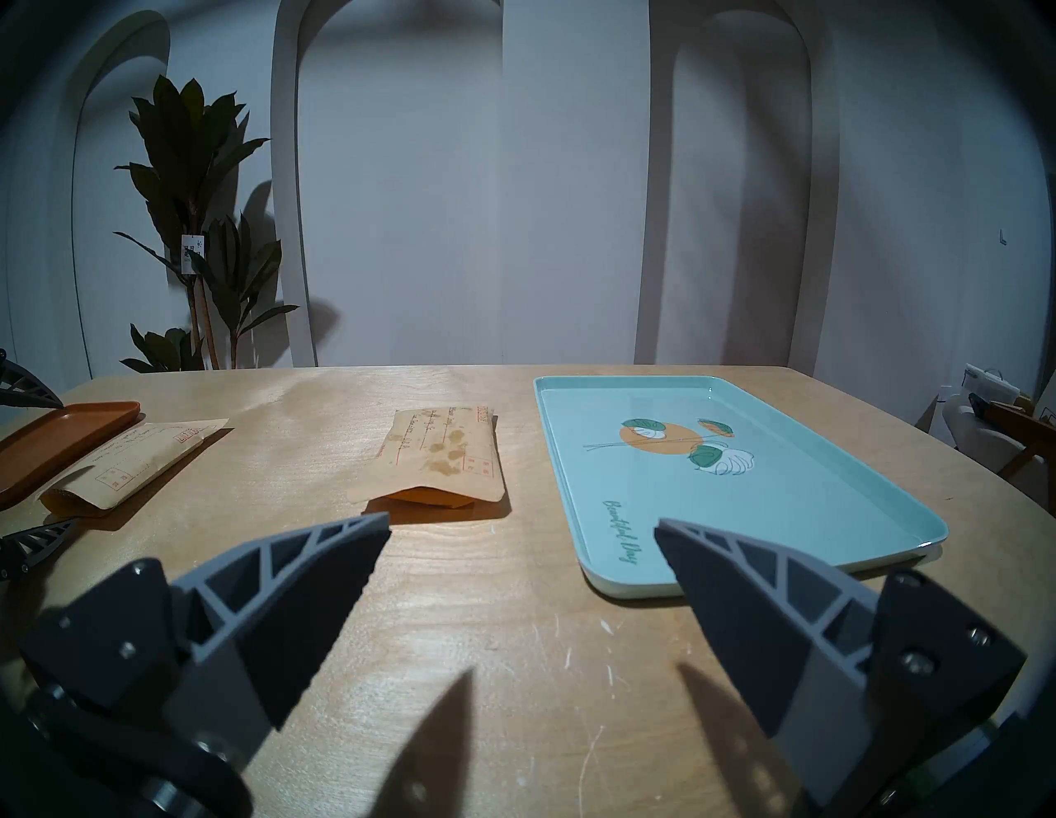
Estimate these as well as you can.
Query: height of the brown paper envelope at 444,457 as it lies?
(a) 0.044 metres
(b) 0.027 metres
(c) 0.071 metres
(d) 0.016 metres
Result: (b) 0.027 metres
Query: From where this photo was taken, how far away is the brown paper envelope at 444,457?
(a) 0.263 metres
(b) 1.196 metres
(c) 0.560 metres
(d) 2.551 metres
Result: (a) 0.263 metres
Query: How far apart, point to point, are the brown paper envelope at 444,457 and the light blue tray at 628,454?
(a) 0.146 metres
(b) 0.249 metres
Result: (a) 0.146 metres
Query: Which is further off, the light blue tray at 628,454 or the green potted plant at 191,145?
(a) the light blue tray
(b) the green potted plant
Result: (b) the green potted plant
